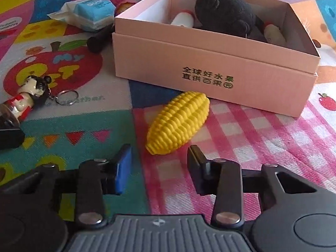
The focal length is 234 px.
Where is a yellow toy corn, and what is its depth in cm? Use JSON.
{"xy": [178, 122], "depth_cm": 16.1}
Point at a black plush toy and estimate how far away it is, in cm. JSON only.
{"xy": [224, 13], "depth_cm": 28.2}
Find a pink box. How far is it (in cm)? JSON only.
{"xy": [214, 61], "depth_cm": 19.9}
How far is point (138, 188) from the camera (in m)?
0.15
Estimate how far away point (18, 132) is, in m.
0.17
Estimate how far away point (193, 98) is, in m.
0.17
